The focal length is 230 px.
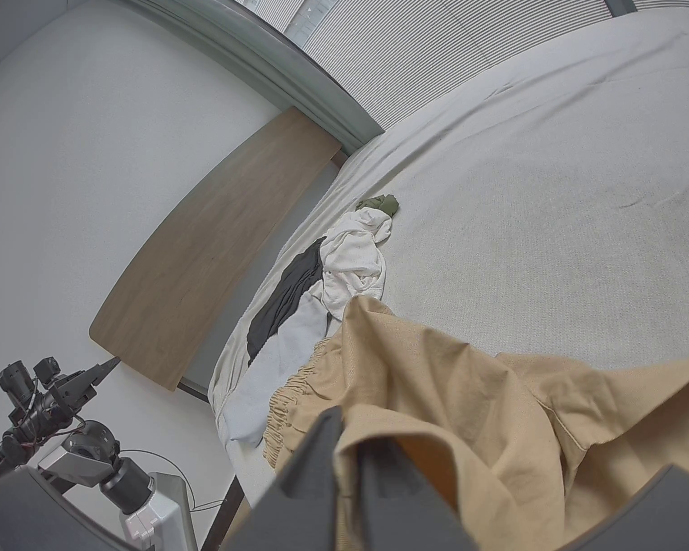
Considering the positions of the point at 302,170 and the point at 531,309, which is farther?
the point at 302,170

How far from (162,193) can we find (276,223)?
524 millimetres

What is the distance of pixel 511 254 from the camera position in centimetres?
21.1

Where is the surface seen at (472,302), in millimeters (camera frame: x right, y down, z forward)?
(130, 26, 218)

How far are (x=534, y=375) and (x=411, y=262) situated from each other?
23.5 cm

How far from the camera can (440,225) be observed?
12.95 inches

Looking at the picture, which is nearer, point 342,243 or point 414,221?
point 414,221

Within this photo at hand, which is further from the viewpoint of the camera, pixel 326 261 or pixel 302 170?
pixel 302 170

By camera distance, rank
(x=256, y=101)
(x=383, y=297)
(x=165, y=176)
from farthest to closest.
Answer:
(x=256, y=101), (x=165, y=176), (x=383, y=297)

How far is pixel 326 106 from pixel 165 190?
90.7 cm

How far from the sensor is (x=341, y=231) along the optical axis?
0.447m

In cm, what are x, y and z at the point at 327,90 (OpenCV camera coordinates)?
(-9.0, -96.4, 103.5)

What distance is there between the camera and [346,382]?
156mm

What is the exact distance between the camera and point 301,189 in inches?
44.36

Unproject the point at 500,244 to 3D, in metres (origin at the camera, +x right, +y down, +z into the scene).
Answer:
(0.172, -0.035, 0.227)

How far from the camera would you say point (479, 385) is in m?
0.125

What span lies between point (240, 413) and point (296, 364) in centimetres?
14.6

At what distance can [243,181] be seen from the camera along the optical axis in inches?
38.36

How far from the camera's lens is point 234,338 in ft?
2.433

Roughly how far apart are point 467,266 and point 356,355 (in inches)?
6.61

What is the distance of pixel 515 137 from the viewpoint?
0.981 ft

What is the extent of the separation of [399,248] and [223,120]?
123.9 centimetres

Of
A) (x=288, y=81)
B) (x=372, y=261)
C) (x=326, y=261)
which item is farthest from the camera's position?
(x=288, y=81)
